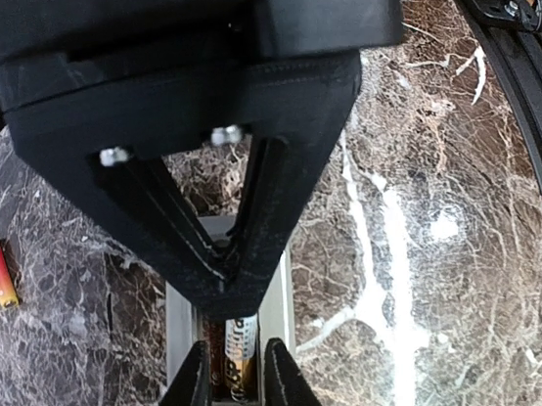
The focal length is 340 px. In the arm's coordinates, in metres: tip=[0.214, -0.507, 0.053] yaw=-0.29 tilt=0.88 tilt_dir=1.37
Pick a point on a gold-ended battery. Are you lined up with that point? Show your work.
Gold-ended battery: at (242, 331)
Where the gripper would land if it went straight down: (241, 351)
Offset right in the image: about 0.001 m
Offset up in the image: about 0.007 m
Image right, in the arm's axes = (cos(yaw), sin(yaw)) = (cos(-0.29), sin(-0.29)) = (0.958, -0.286)
Image up, in the arm's axes = (-sin(yaw), cos(yaw)) = (0.286, 0.958)
Move = offset right * image right + offset up * image up = 0.001 * (0.958, -0.286) + 0.007 * (0.286, 0.958) = (0.003, 0.006) m
New position = tip + move = (0.214, -0.507) + (0.003, 0.006) = (0.217, -0.501) m
Distance to move = sqrt(0.003^2 + 0.006^2) = 0.007 m
Lined up (within 0.02 m)? 0.007 < 0.02, so yes
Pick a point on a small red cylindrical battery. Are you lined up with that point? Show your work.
Small red cylindrical battery: at (7, 295)
Where the gripper would land if it went straight down: (241, 351)
Offset right in the image: about -0.121 m
Offset up in the image: about 0.014 m
Image right, in the arm's axes = (cos(yaw), sin(yaw)) = (cos(-0.29), sin(-0.29)) = (0.958, -0.286)
Image up, in the arm's axes = (-sin(yaw), cos(yaw)) = (0.286, 0.958)
Move = offset right * image right + offset up * image up = -0.121 * (0.958, -0.286) + 0.014 * (0.286, 0.958) = (-0.112, 0.048) m
New position = tip + move = (0.214, -0.507) + (-0.112, 0.048) = (0.102, -0.459) m
Distance to move = sqrt((-0.112)^2 + 0.048^2) = 0.122 m
Lined up (within 0.02 m)? 0.122 >= 0.02, so no
